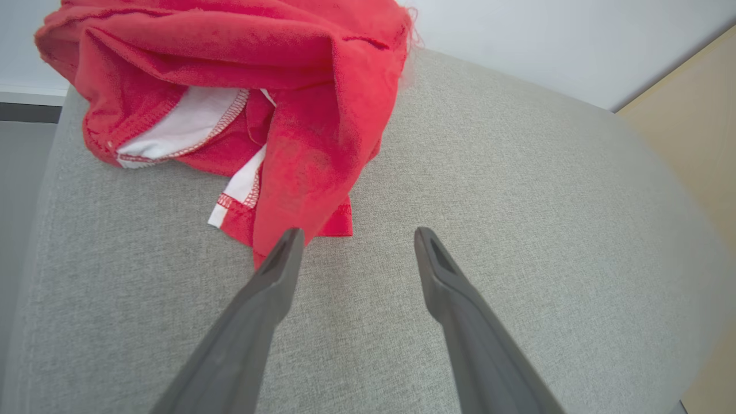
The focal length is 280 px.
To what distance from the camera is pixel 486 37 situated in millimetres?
459

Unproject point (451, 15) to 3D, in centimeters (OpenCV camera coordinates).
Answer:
(12.8, -33.0, 42.0)

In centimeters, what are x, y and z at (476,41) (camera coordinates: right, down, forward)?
(18.4, -31.9, 46.4)

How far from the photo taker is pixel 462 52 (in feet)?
1.574

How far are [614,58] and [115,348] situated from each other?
82.8 centimetres

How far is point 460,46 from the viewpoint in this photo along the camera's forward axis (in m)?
0.470

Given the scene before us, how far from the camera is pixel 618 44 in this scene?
1.645ft

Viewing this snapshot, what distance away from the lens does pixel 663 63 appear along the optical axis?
21.54 inches

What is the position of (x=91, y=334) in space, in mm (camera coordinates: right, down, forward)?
(-118, 45, 112)

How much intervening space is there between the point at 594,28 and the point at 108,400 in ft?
2.467

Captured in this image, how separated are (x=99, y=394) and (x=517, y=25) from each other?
63.8 centimetres

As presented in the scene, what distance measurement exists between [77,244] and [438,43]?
527 millimetres

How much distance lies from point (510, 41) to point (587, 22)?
0.139m

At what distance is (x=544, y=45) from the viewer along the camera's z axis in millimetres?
487

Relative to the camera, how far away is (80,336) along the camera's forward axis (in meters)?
0.111

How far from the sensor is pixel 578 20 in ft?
1.479

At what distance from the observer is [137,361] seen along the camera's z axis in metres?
0.113
